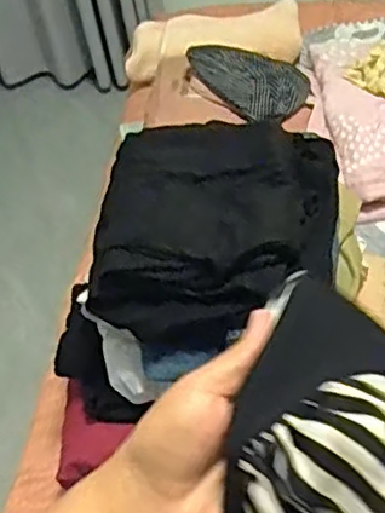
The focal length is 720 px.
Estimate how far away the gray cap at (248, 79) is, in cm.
130.6
